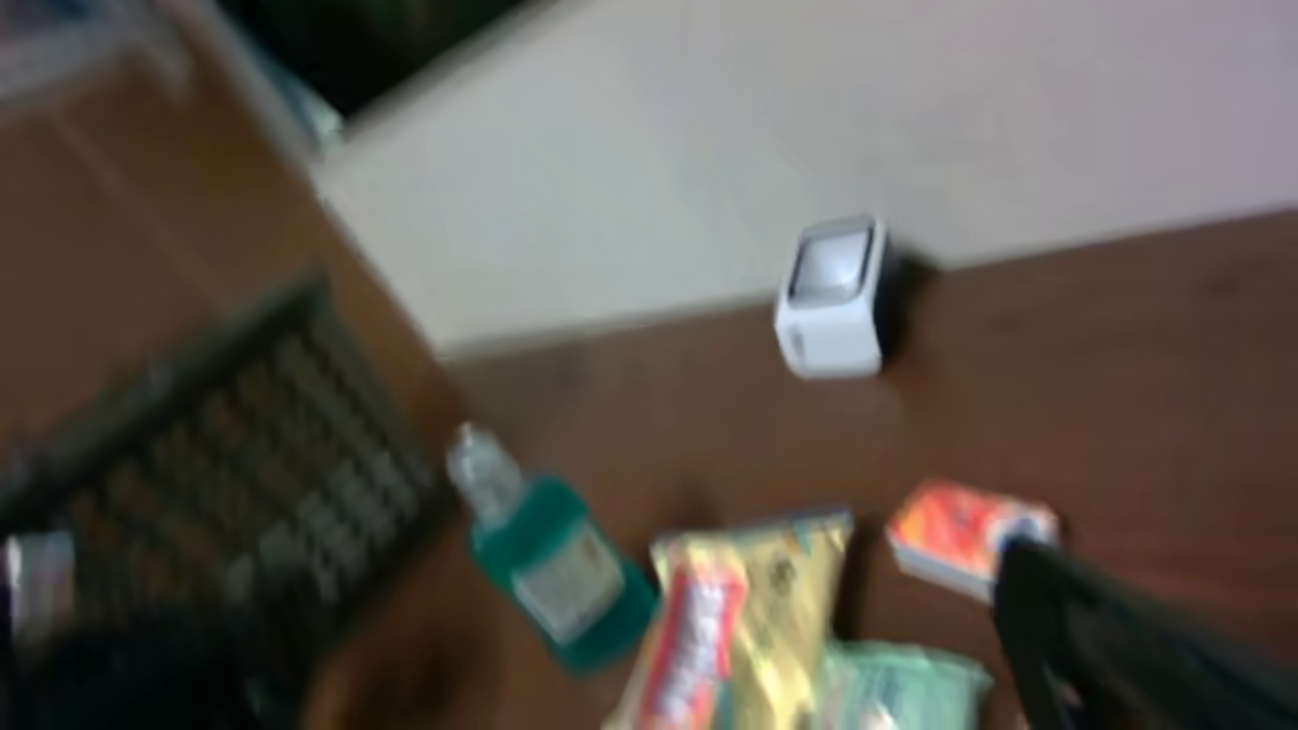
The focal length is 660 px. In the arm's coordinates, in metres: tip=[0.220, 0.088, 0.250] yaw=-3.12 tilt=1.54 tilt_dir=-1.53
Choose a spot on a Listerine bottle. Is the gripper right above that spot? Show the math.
Listerine bottle: pixel (548, 556)
Where the gripper would land: below the image
Error right in the image ≈ -0.144 m
Error up in the image ≈ 0.224 m
Image right, in the arm's axes = (cos(yaw), sin(yaw)) = (cos(-3.12), sin(-3.12)) = (-1.000, -0.022)
Image up, in the arm's axes = (-sin(yaw), cos(yaw)) = (0.022, -1.000)
Move = error right · image right + error up · image up = -0.144 · (-1.000, -0.022) + 0.224 · (0.022, -1.000) = (0.149, -0.221) m
New position = tip + move = (0.220, 0.088) + (0.149, -0.221) = (0.369, -0.133) m
Length of the move = √(0.149² + (-0.221)²) = 0.267 m
Lined up (within 0.02 m)? 0.267 ≥ 0.02, so no
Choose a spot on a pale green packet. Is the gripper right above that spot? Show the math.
Pale green packet: pixel (895, 686)
Where the gripper would land: below the image
Error right in the image ≈ 0.013 m
Error up in the image ≈ 0.130 m
Image right, in the arm's axes = (cos(yaw), sin(yaw)) = (cos(-3.12), sin(-3.12)) = (-1.000, -0.022)
Image up, in the arm's axes = (-sin(yaw), cos(yaw)) = (0.022, -1.000)
Move = error right · image right + error up · image up = 0.013 · (-1.000, -0.022) + 0.130 · (0.022, -1.000) = (-0.010, -0.130) m
New position = tip + move = (0.220, 0.088) + (-0.010, -0.130) = (0.210, -0.042) m
Length of the move = √((-0.010)² + (-0.130)²) = 0.130 m
Lined up (within 0.02 m)? 0.130 ≥ 0.02, so no
